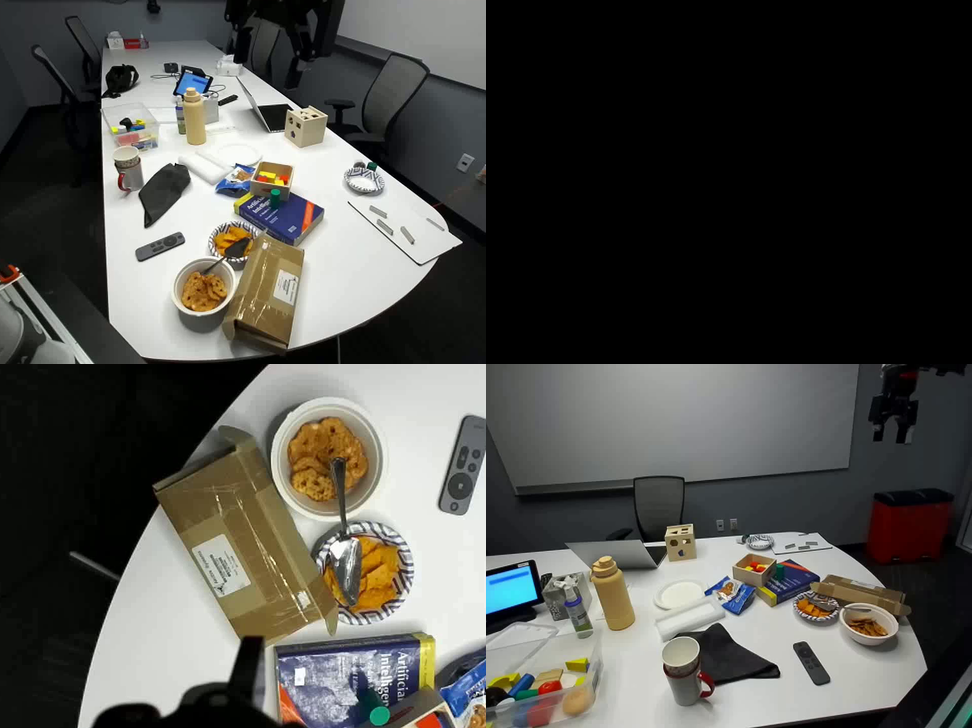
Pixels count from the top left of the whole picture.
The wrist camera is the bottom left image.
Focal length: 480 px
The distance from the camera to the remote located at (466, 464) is 689 millimetres.
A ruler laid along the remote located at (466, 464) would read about 140 millimetres.
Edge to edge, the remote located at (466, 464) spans 48 millimetres.
